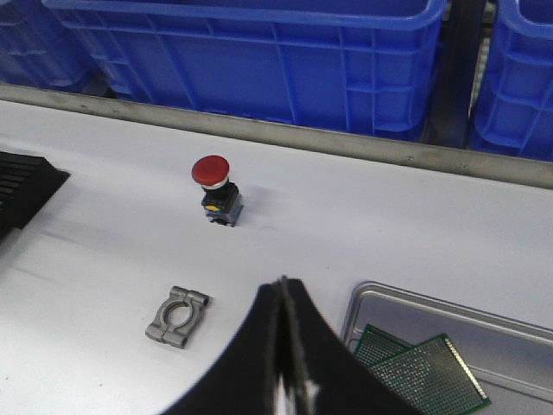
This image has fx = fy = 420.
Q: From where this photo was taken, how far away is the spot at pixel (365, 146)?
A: Approximately 47.1 centimeters.
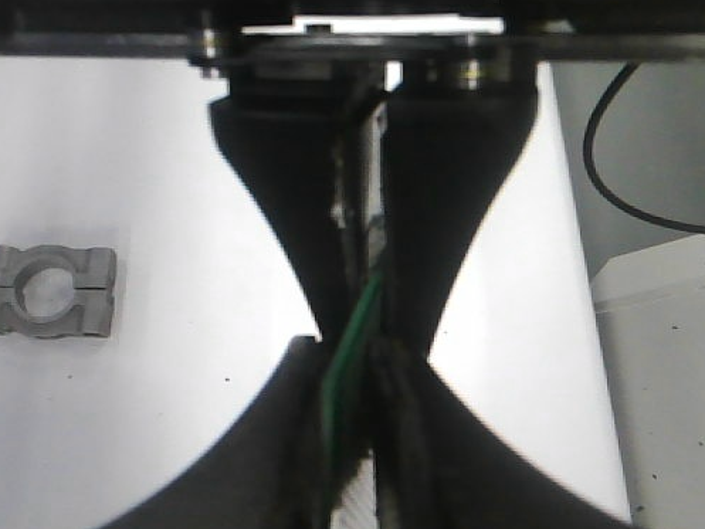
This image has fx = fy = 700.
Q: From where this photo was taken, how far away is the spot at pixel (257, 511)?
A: Approximately 6.5 centimeters.
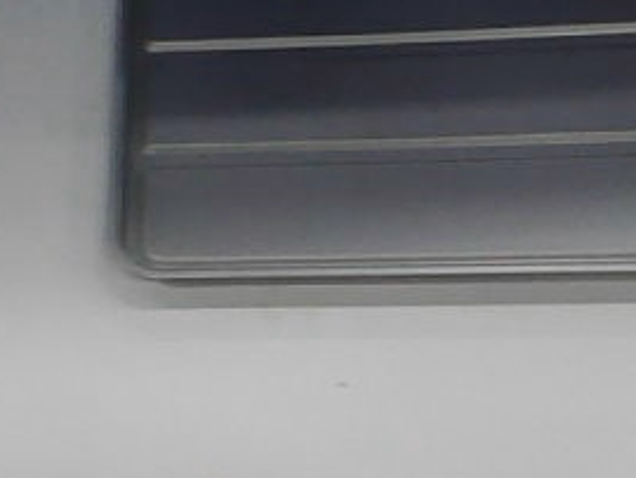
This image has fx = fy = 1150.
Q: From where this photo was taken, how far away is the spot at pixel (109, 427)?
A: Approximately 32.5 centimeters.
